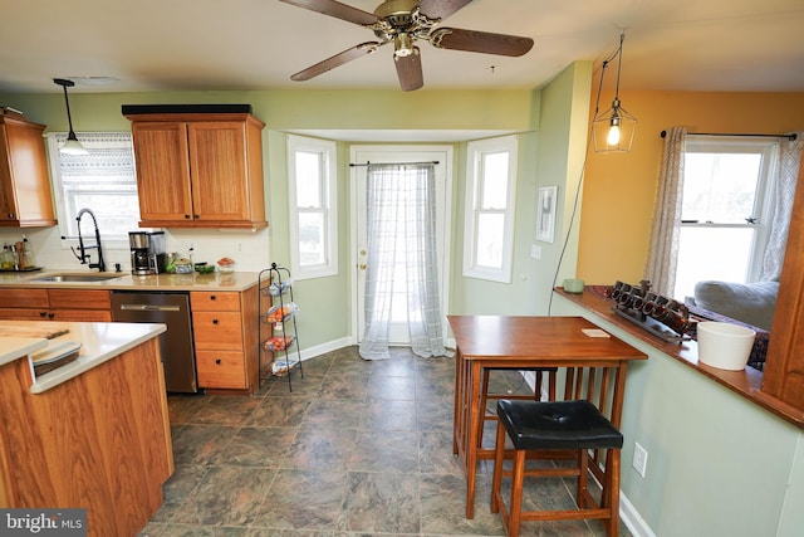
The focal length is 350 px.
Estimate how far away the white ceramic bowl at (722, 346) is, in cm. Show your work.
Endpoints: (696, 337), (755, 337)
Actual size ≈ 21.5 cm
Size in the image = 755 - 696 = 59 px
Distance from the camera = focal length × actual size / size in the image = 350 × 21.5 / 59 = 127.5 cm
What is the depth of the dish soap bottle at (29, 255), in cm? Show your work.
Endpoints: (23, 236), (30, 269)
Actual size ≈ 32.3 cm
Size in the image = √((30 - 23)² + (269 - 236)²) = 34 px
Distance from the camera = focal length × actual size / size in the image = 350 × 32.3 / 34 = 332.5 cm
